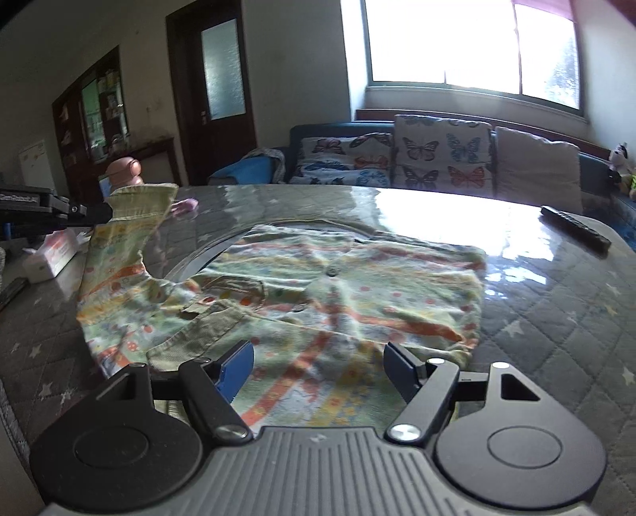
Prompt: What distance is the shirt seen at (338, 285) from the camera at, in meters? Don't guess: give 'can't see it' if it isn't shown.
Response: I'd say 0.304 m.

